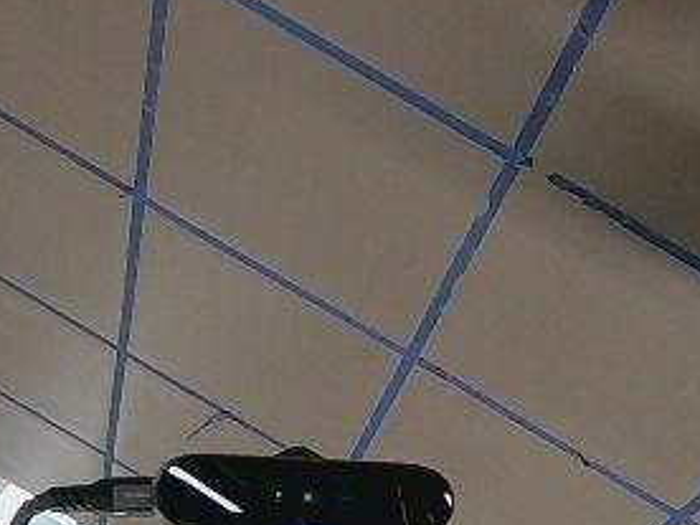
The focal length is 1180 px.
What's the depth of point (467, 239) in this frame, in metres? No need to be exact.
0.77 metres, roughly.
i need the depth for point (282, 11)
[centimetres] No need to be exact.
71 centimetres or so.
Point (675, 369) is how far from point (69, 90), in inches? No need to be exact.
I get 18 inches.
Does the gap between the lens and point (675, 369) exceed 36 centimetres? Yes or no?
yes
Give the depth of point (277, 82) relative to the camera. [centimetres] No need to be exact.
Close to 76 centimetres.
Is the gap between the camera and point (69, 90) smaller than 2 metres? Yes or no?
yes
